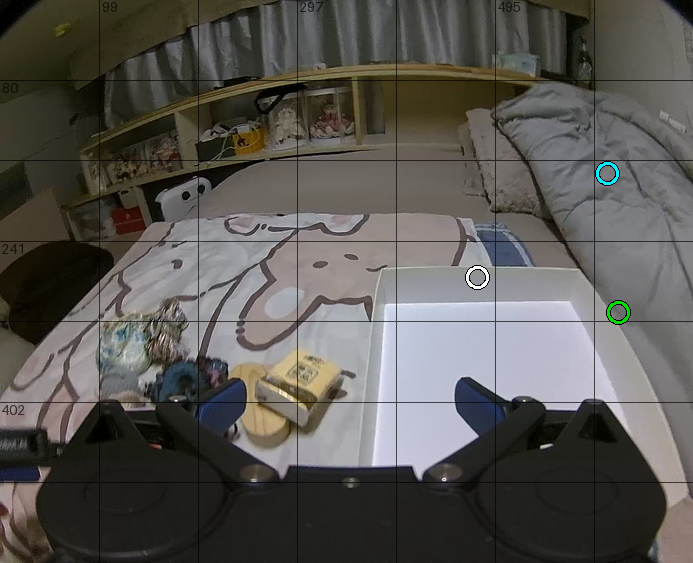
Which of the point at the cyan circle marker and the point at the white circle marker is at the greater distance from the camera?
The point at the cyan circle marker
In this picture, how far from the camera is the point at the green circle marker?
~13.1 inches
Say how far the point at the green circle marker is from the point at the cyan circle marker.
~11.9 inches
